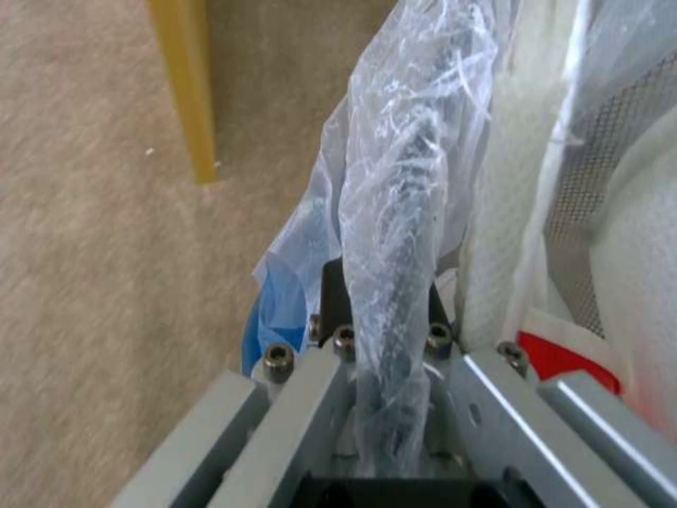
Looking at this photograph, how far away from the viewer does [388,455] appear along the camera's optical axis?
0.098 metres

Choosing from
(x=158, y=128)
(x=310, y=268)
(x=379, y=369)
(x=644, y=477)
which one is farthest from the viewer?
(x=158, y=128)

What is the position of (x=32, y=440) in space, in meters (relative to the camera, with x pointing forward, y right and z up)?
(0.329, -0.293, -0.134)

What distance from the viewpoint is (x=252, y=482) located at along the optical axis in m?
0.063

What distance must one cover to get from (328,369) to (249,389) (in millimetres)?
20

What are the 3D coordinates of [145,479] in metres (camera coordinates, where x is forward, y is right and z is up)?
(0.063, -0.035, -0.031)

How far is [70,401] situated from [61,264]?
0.118 meters

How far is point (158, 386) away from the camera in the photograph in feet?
1.181

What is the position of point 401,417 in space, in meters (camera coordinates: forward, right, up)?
(0.097, 0.018, -0.034)

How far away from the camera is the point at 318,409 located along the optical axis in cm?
7.8

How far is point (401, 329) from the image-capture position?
0.098m

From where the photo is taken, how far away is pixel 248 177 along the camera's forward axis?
44.4 cm

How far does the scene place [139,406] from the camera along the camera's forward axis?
1.154 ft

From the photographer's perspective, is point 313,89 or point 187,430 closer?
point 187,430

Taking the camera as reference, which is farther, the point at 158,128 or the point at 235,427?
the point at 158,128

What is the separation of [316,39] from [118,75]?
28.1 centimetres

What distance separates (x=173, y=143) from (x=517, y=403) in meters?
0.472

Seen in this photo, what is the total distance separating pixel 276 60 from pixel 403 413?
1.619 ft

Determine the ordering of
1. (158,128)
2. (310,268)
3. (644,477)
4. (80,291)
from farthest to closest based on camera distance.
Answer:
1. (158,128)
2. (80,291)
3. (310,268)
4. (644,477)

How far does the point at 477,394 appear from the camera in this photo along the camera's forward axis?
8.4 cm

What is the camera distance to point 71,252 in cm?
39.0

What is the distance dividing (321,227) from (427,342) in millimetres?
70
